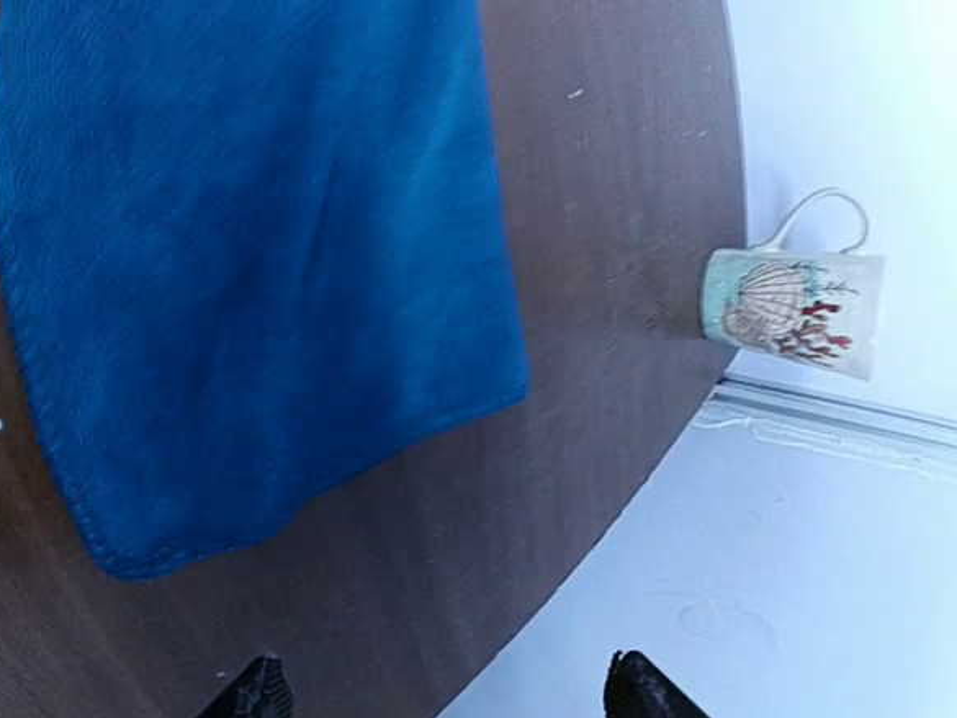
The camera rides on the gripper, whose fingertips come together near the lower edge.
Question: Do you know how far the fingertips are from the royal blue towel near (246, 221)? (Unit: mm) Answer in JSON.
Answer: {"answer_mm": 111}

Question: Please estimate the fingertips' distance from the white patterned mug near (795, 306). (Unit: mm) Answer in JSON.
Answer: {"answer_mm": 359}

